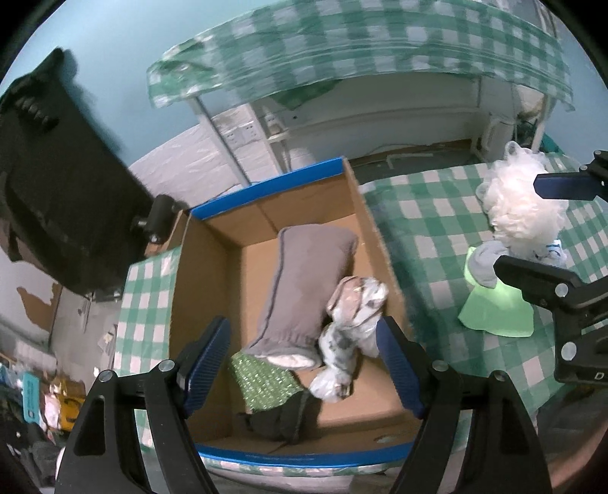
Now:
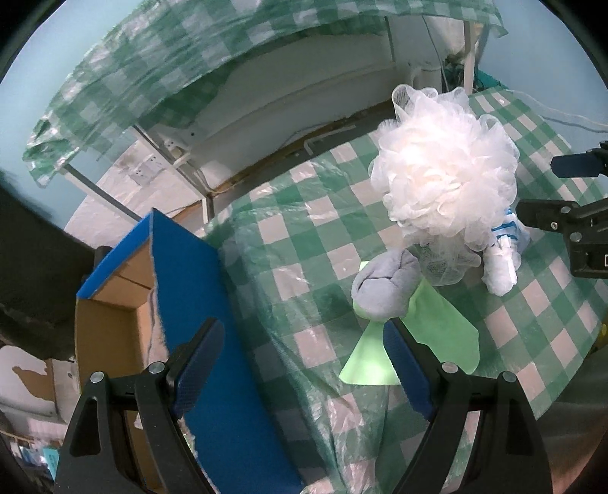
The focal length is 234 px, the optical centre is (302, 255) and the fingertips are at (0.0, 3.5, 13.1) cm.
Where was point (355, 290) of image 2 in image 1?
[469, 263]
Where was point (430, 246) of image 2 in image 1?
[510, 248]
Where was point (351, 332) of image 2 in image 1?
[463, 291]
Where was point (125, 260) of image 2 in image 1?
[282, 191]
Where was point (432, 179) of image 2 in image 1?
[523, 203]
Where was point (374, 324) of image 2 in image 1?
[479, 288]
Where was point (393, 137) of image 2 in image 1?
[505, 172]
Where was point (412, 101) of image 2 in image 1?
[517, 152]
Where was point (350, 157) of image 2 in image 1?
[462, 177]
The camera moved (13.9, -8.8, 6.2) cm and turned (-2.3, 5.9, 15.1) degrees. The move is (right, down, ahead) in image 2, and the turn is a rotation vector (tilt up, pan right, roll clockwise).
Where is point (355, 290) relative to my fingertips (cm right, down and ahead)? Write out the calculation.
Same point in image 1: (469, 263)
Lens distortion: too large to triangulate
Estimated depth ≈ 18.4 cm
Right of the camera = (x - centre x) · depth / focal length = (355 - 302) · 18.4 / 234 = 4.2 cm
Down from the camera = (y - centre y) · depth / focal length = (290 - 255) · 18.4 / 234 = 2.8 cm
From the fingertips = (right, down, depth) - fingertips = (4.2, 2.8, 18.4) - (0.0, 3.5, 13.1) = (4.2, -0.7, 5.3) cm
Between the fingers? no
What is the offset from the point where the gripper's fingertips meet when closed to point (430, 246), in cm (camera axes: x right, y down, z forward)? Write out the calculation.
Same point in image 1: (510, 248)
Lens distortion: too large to triangulate
Estimated depth ≈ 19.9 cm
Right of the camera ≈ 12.1 cm
Down from the camera ≈ -0.8 cm
From the fingertips = (right, down, depth) - fingertips = (12.1, -0.8, 19.9) - (0.0, 3.5, 13.1) = (12.1, -4.3, 6.8) cm
Between the fingers? no
